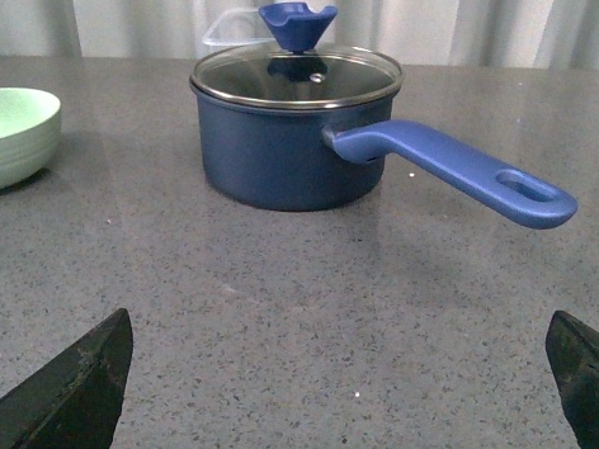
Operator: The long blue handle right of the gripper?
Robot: Yes
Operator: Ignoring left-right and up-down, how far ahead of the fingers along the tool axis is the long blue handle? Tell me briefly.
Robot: Roughly 6.0 in ahead of the tips.
